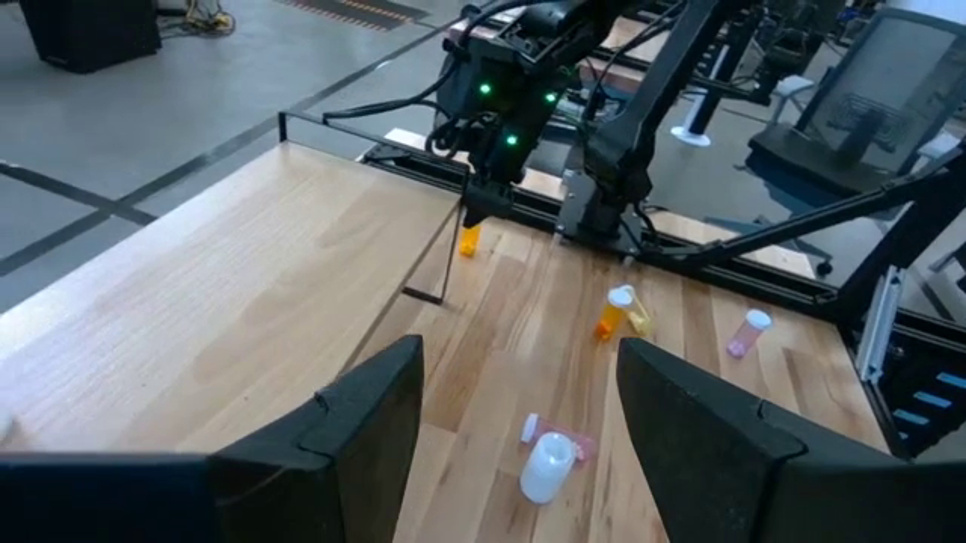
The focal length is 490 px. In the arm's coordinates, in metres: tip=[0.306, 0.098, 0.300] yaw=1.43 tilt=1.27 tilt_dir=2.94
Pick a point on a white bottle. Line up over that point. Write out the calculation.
White bottle: pixel (548, 466)
Going straight down, the gripper lands: below the image
Gap right in the image ≈ 0.086 m
Gap up in the image ≈ 0.137 m
Image right, in the arm's axes = (cos(yaw), sin(yaw)) = (cos(1.43), sin(1.43)) = (0.140, 0.990)
Image up, in the arm's axes = (-sin(yaw), cos(yaw)) = (-0.990, 0.140)
Move = gap right × image right + gap up × image up = 0.086 × (0.140, 0.990) + 0.137 × (-0.990, 0.140) = (-0.124, 0.104) m
Goal = tip + move = (0.306, 0.098) + (-0.124, 0.104) = (0.182, 0.202) m
Length of the move = √((-0.124)² + 0.104²) = 0.162 m
Lined up before the move (within 0.02 m)? 0.162 ≥ 0.02, so no
